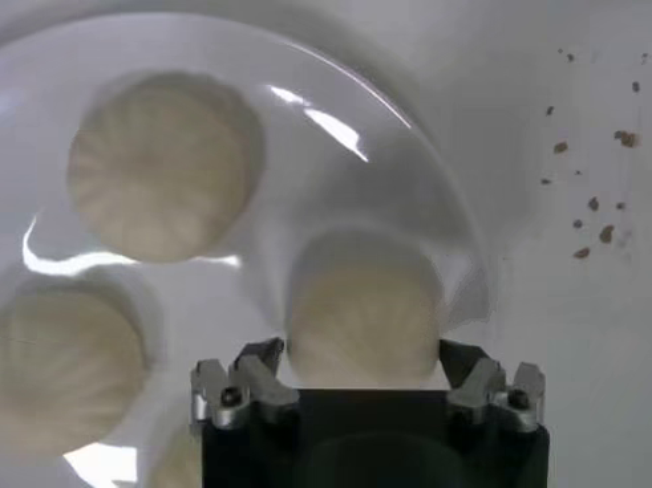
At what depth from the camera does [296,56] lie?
0.204 meters

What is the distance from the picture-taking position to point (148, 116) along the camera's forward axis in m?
0.202

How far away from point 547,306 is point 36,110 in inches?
11.48

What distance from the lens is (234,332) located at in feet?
0.789

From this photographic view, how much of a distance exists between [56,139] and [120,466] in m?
0.178

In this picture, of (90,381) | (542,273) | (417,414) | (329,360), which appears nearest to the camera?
(417,414)

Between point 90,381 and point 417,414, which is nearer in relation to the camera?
point 417,414

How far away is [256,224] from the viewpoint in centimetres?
23.2

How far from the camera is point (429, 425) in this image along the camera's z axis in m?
0.145

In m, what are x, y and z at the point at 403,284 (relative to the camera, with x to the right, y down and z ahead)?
(0.042, 0.022, 0.235)

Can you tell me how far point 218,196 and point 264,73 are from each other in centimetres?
6.3

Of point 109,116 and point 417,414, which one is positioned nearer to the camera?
point 417,414

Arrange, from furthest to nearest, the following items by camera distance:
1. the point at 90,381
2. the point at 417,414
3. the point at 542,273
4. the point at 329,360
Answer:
1. the point at 542,273
2. the point at 329,360
3. the point at 90,381
4. the point at 417,414

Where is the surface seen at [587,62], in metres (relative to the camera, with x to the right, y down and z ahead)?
(0.148, -0.103, 0.240)

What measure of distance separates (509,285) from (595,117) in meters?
0.109

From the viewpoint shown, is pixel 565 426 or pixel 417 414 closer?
pixel 417 414

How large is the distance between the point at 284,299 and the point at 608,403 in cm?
21.9

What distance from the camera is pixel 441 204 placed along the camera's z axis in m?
0.224

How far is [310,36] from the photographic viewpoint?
0.746 feet

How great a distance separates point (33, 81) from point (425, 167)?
18.7cm

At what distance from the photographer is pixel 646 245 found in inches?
10.14

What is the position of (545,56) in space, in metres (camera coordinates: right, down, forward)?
(0.123, -0.105, 0.238)

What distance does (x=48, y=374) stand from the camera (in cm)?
19.3
